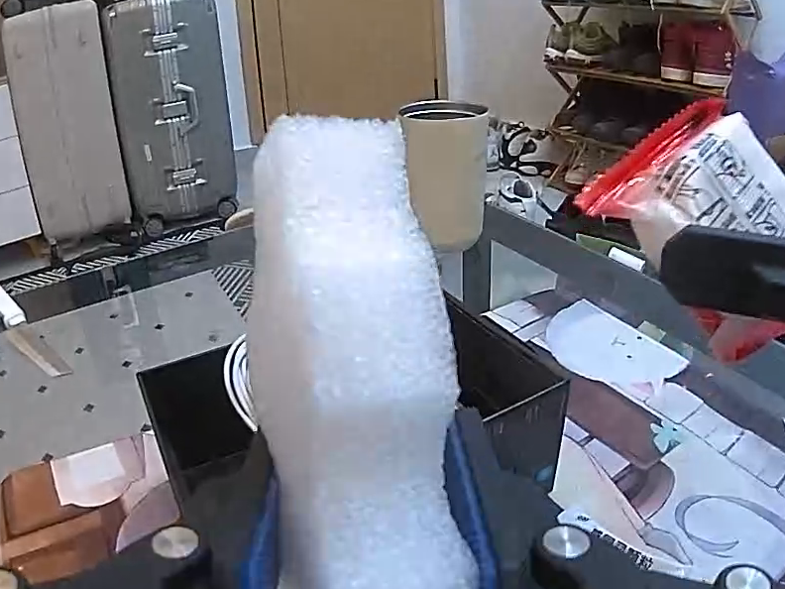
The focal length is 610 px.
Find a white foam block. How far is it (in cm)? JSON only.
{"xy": [351, 341], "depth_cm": 8.4}
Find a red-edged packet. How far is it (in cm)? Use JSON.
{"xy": [625, 188], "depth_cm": 14.0}
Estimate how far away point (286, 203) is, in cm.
9.4
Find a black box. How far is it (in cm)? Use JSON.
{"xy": [207, 434], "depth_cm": 31.7}
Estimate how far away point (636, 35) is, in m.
1.575
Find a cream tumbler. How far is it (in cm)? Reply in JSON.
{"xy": [444, 135], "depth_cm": 50.3}
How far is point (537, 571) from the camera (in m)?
0.075
